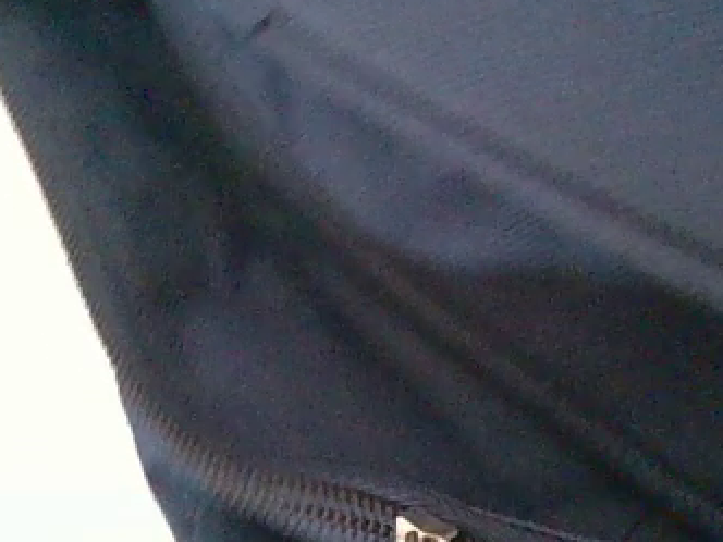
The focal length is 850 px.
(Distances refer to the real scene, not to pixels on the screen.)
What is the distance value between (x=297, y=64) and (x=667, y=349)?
0.08 meters

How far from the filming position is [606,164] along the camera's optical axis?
4.57 inches

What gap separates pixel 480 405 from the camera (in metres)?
0.13

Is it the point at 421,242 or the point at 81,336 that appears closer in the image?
the point at 421,242

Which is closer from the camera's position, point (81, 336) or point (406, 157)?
point (406, 157)

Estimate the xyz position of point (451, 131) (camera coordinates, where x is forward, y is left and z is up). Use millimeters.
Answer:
(131, -14, 21)

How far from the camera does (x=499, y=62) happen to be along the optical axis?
0.417 feet

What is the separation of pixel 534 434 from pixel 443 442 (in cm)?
1.5

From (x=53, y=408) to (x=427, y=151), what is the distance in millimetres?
193

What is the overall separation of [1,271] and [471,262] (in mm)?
206

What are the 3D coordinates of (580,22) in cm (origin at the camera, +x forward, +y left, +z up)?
(12.0, -3.1, 3.5)

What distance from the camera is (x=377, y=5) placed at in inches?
5.54

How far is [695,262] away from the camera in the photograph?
0.355ft

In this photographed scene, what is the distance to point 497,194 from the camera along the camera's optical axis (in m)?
0.13

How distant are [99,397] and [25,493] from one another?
0.228ft

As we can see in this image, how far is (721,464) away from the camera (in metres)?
0.11

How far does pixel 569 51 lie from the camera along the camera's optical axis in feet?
0.40

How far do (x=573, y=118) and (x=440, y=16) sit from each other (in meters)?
0.03

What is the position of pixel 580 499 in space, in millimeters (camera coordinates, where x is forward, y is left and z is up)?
(124, -33, -34)

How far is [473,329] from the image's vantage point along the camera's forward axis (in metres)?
0.13

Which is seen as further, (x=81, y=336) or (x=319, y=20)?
(x=81, y=336)
